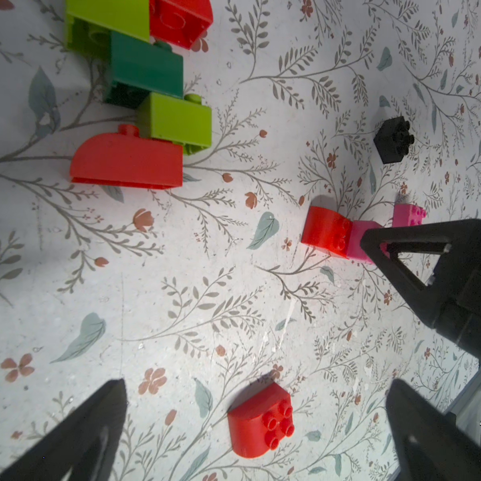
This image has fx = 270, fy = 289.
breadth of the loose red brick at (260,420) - 5 cm.
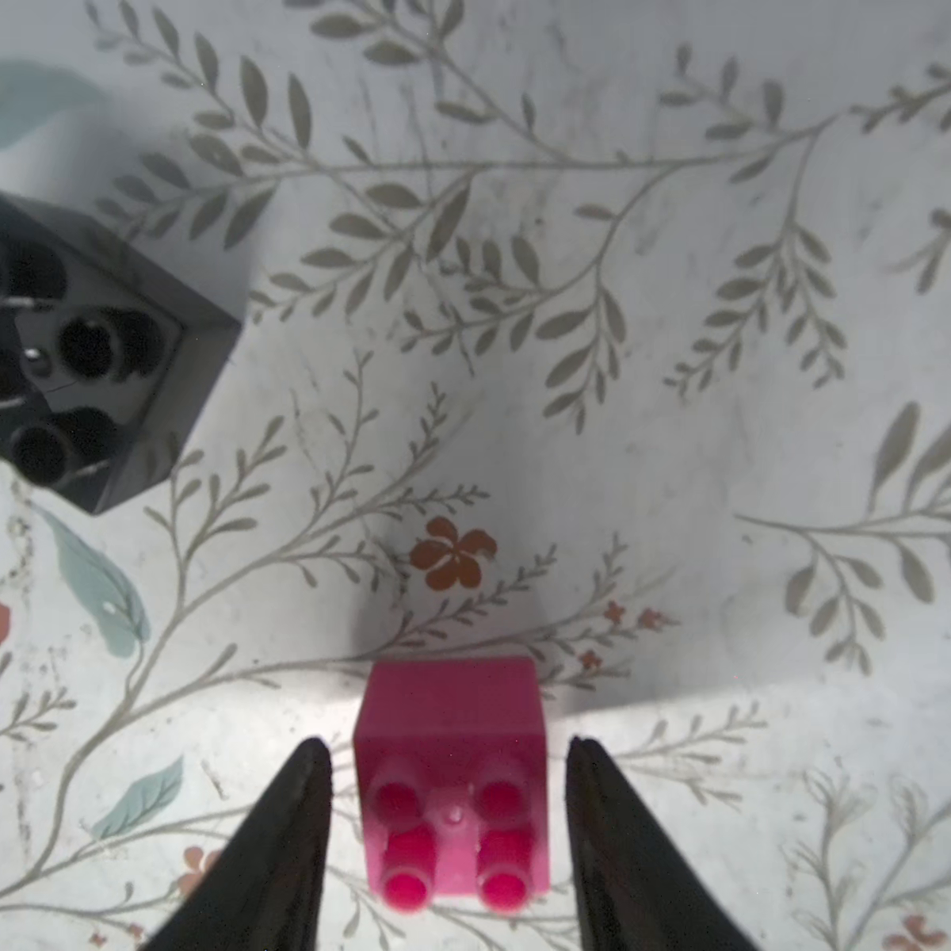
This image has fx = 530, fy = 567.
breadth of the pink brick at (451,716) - 3 cm.
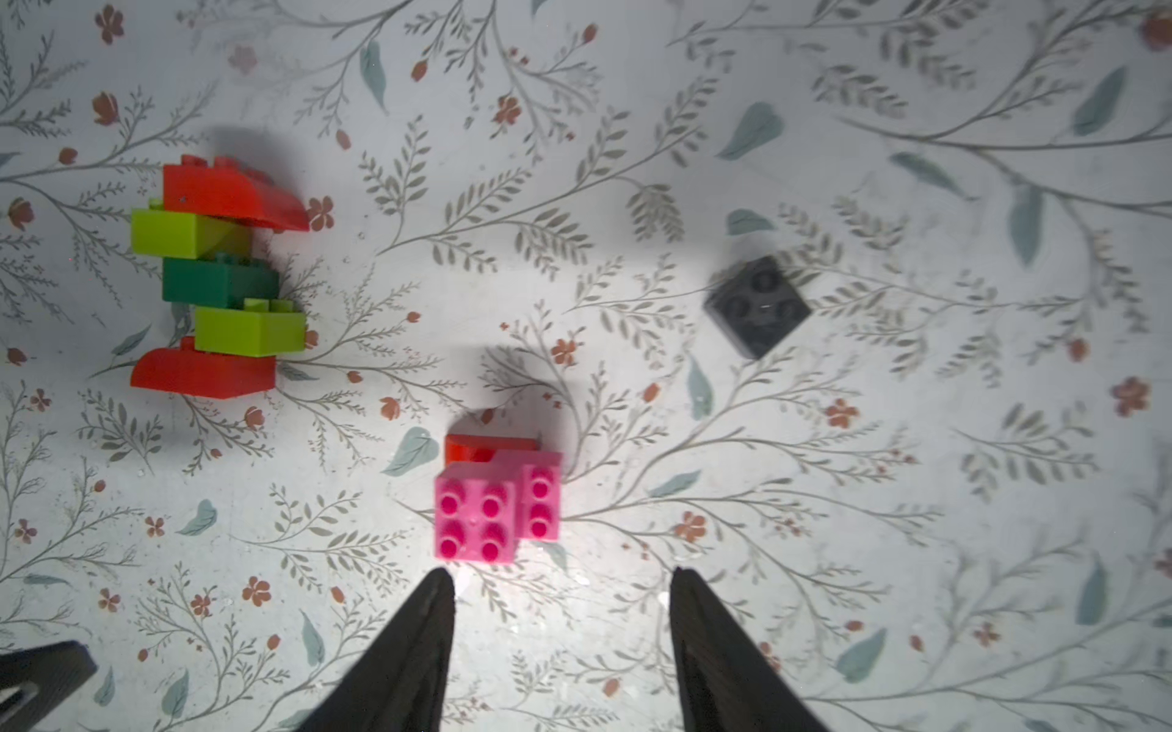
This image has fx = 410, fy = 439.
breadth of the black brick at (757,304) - 3 cm.
